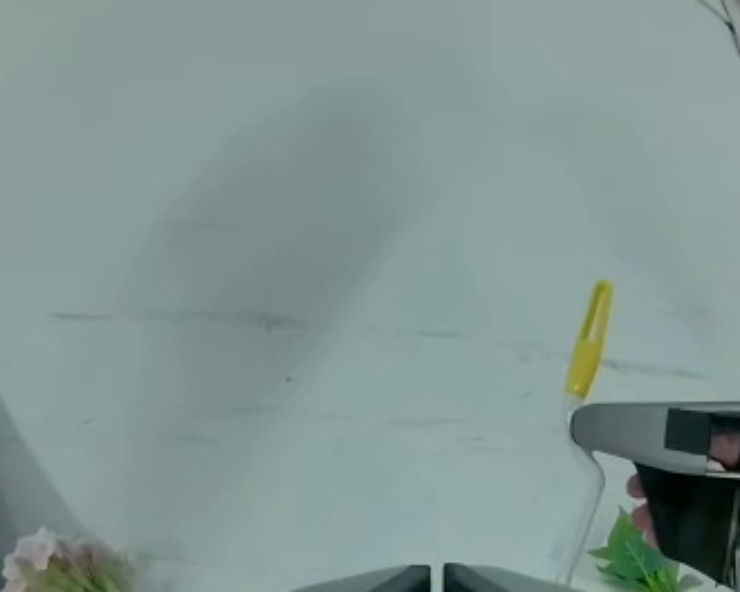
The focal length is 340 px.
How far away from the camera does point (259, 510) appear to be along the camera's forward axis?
0.363 metres

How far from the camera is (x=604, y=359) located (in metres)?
0.417

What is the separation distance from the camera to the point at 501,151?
17.90 inches

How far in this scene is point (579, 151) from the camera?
0.468 m

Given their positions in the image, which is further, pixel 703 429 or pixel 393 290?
pixel 393 290

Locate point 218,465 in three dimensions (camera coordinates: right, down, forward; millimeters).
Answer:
(-193, 192, 371)

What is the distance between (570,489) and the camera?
383 millimetres

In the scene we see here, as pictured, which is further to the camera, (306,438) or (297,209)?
(297,209)

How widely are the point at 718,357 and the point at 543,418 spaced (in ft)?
1.412

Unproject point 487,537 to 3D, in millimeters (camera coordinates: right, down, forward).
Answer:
(156, 330, 367)

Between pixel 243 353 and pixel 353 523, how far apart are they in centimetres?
25.1

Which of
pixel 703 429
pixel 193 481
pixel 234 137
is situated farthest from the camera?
pixel 234 137

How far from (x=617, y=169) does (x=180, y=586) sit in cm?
90.6

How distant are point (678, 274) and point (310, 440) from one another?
643mm

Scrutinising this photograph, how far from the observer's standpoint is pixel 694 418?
10.0 centimetres

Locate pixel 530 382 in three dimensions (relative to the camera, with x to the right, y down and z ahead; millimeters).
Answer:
(212, 108, 405)

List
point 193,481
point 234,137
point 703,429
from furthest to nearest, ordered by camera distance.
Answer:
1. point 234,137
2. point 193,481
3. point 703,429

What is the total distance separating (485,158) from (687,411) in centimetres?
42.0

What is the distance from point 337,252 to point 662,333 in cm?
51.8

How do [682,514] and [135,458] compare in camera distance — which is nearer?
[682,514]

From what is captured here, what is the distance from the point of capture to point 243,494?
365mm

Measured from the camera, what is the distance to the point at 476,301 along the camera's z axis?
41.8cm

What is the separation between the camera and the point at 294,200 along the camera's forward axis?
1.398ft
